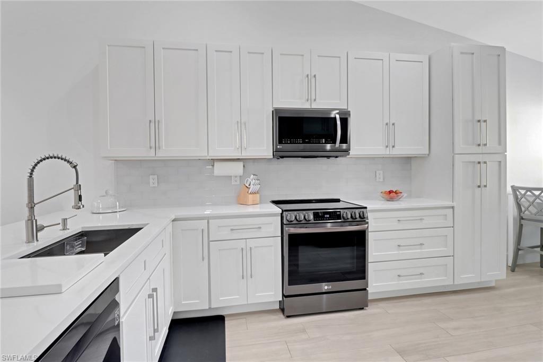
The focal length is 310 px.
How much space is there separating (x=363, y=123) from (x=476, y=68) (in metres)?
1.25

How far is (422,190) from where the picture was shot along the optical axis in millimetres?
3527

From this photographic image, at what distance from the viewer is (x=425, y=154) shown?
3.37 metres

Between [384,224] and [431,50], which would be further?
[431,50]

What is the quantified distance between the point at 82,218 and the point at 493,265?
152 inches

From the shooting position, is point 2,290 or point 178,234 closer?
point 2,290

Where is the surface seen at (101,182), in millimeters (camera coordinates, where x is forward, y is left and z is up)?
(3045, 1665, -18)

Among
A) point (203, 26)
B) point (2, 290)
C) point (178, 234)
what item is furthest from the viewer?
point (203, 26)

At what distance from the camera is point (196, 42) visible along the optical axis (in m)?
3.10

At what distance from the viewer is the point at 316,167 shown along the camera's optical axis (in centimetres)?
349

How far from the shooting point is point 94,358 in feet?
3.21

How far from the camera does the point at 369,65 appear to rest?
3197mm

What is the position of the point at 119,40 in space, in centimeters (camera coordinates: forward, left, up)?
(269, 132, 121)

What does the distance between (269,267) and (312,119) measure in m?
1.44

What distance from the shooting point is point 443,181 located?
322 cm

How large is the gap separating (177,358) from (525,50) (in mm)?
5248

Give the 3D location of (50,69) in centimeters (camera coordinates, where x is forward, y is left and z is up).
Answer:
(292, 207, 104)

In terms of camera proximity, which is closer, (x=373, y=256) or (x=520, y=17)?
(x=373, y=256)

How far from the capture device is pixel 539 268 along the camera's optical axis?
3.88 m

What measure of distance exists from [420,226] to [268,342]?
5.99 ft

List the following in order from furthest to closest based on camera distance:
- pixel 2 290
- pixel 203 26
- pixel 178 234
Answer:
1. pixel 203 26
2. pixel 178 234
3. pixel 2 290

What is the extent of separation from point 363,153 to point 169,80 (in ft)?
6.59

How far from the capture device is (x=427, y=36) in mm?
3738
